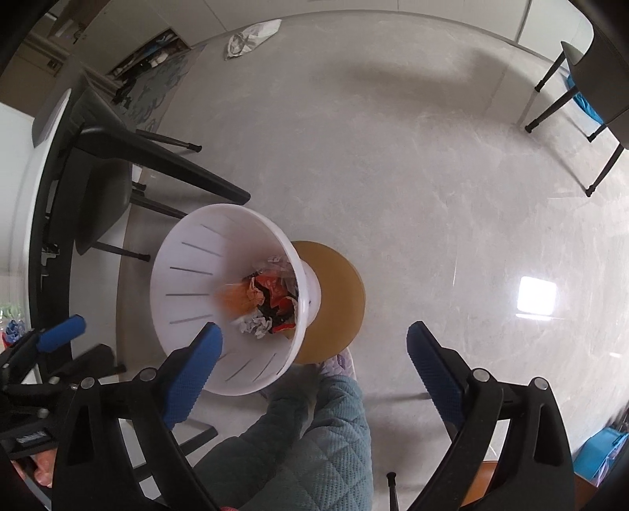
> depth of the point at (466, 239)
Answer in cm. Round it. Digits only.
70
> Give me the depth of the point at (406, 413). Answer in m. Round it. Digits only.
0.67
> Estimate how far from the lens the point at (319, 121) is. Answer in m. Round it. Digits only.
0.86
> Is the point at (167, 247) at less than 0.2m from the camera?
Nope
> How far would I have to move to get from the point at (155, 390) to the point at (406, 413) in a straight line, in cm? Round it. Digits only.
87
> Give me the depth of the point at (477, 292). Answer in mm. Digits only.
670
